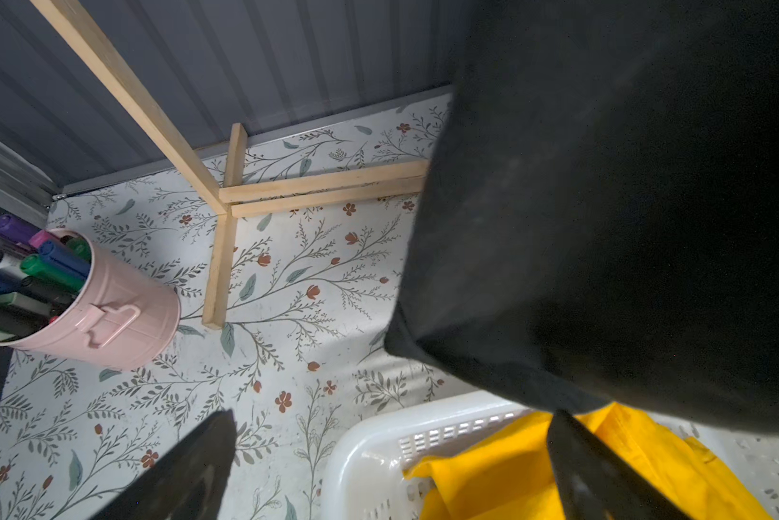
Which ways, and how much each, should the gripper shift so its fingertips land on the white basket at x=375, y=444 in centimeters?
=> Left 0.7 cm; down 10.6 cm; forward 6.3 cm.
Should the jaws be shifted right to match up with the pink marker cup at x=118, y=316? Write 1 for yes and 0 for no.
=> 0
How far ahead of the fingertips is the pink marker cup at x=118, y=316, measured along the gripper's pointing direction in centimeters?
=> ~15.7 cm.
